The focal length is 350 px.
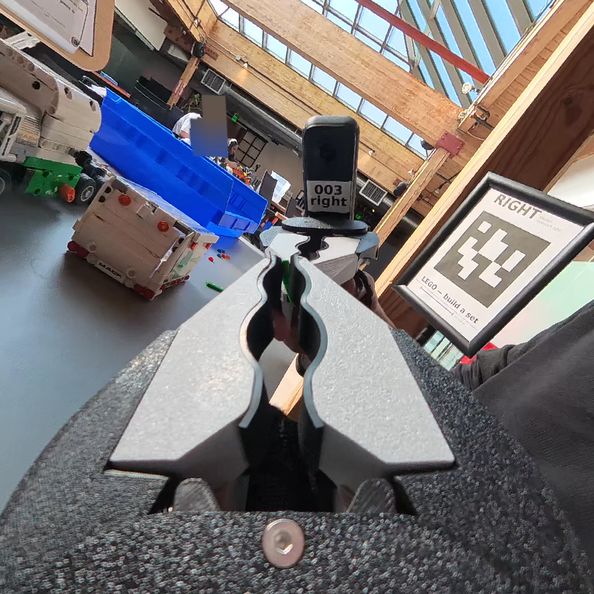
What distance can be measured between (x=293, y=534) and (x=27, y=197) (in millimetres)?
352

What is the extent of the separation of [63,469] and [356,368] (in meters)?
0.062

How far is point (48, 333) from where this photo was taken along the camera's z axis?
0.175 meters

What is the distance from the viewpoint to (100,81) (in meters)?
4.455

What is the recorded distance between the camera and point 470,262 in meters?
0.711

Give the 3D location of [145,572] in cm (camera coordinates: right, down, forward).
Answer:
(-2.0, 3.7, 4.6)

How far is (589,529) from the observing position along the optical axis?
20.3 cm

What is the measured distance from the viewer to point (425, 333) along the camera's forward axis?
2.465 ft

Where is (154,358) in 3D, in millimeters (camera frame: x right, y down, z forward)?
(-35, 15, 86)

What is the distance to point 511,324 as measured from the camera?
2877mm

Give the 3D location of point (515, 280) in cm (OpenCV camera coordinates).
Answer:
(39.3, -3.0, 63.8)

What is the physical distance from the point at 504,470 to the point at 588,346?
0.313 m

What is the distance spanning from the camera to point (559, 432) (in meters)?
0.257

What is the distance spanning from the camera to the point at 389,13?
187.55 inches

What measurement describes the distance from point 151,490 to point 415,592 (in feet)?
0.140

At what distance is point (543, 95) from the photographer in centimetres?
81.1

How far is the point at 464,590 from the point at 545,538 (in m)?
0.019
